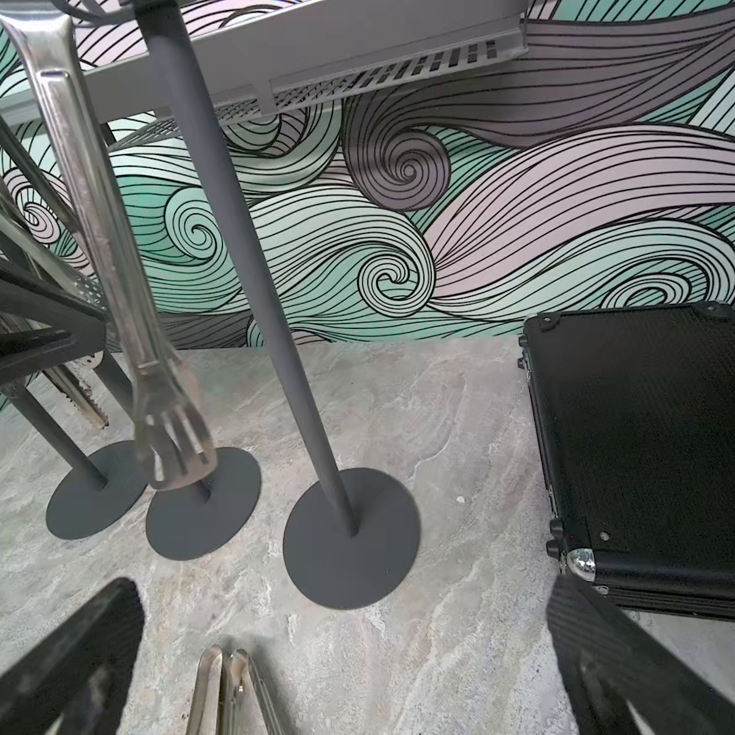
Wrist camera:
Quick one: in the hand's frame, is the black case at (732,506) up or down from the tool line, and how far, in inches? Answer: down 5.5
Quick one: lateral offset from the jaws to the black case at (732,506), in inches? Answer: right 11.6
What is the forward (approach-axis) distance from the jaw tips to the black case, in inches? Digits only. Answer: 6.8
